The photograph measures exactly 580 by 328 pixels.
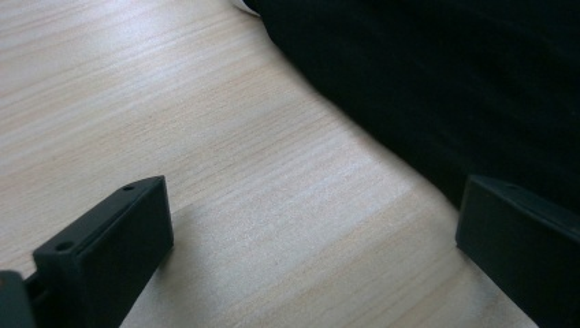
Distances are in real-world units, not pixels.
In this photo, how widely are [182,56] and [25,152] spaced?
0.07 metres

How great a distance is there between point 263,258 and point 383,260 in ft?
0.13

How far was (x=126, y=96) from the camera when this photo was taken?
129mm

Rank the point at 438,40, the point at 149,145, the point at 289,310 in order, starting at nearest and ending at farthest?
the point at 289,310 < the point at 149,145 < the point at 438,40

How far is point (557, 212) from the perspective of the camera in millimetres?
65

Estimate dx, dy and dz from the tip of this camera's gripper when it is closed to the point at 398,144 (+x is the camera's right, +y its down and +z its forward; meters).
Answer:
(0.034, -0.016, 0.006)

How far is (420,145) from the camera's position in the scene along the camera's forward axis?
119 mm

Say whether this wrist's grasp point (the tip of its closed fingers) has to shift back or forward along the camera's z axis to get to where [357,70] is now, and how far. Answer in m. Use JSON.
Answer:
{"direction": "forward", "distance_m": 0.022}

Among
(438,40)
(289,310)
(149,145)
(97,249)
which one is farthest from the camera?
(438,40)

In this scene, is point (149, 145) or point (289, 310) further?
point (149, 145)

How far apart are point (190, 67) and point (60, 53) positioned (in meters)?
0.06

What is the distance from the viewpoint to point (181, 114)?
0.12 metres

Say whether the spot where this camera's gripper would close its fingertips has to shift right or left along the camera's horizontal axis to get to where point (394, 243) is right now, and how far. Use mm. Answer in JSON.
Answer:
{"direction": "right", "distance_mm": 27}

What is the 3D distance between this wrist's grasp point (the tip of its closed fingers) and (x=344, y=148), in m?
0.02

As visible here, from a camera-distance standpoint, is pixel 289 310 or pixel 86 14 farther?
pixel 86 14

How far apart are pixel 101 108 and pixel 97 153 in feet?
0.07

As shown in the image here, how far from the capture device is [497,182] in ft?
0.26

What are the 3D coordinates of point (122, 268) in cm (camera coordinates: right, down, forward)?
(-3.6, 2.3, 6.4)

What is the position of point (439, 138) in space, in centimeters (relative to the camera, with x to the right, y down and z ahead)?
(6.1, -1.0, 12.0)

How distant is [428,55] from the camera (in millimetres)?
139

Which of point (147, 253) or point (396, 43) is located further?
point (396, 43)

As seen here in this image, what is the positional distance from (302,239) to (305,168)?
0.03 meters

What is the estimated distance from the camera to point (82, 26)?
0.489 feet

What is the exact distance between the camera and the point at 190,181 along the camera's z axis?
0.11 metres

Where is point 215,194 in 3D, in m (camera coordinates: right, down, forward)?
(-0.028, 0.011, 0.109)

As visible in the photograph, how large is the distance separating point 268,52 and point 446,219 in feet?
0.34

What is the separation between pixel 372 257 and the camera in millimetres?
100
